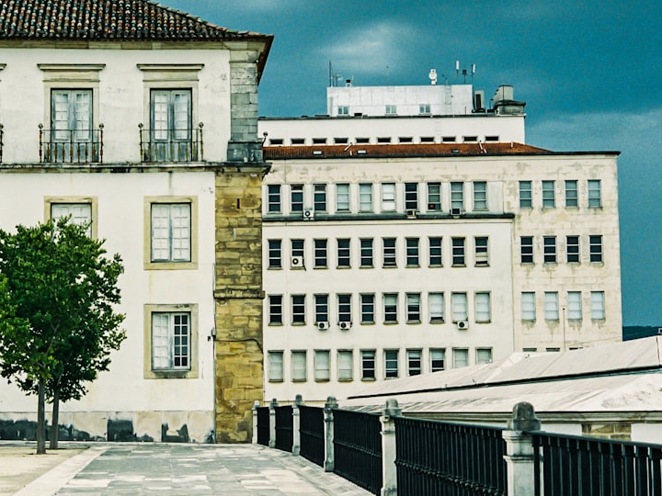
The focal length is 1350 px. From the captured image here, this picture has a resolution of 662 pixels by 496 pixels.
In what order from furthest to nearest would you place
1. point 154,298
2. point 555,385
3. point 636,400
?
1. point 154,298
2. point 555,385
3. point 636,400

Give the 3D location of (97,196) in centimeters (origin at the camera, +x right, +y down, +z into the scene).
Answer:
(-797, -178, 4587)

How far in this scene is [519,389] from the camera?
26.8 metres

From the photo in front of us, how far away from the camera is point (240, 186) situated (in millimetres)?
45798

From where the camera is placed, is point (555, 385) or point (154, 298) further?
point (154, 298)

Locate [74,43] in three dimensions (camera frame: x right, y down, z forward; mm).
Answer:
(-8888, -7101, 46542)

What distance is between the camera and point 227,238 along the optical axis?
45617 millimetres

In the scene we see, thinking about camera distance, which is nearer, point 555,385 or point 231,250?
point 555,385

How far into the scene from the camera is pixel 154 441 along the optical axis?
44.9 meters

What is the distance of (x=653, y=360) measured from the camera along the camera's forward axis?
21354 millimetres

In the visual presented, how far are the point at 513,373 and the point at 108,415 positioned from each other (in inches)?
740

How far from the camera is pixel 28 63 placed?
4640cm

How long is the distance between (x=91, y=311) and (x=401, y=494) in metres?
20.8

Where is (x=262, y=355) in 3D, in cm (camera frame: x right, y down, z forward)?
(-229, 357, 4488)

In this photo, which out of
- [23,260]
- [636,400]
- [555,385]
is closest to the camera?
[636,400]

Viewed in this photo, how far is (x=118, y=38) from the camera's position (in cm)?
4622

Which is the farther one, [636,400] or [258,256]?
[258,256]

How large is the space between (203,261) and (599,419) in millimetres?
27570

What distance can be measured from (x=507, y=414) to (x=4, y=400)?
26176 millimetres

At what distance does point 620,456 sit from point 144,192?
37395mm

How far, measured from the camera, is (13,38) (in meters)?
46.1

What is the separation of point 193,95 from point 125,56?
277cm

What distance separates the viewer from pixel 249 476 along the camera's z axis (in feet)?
80.8
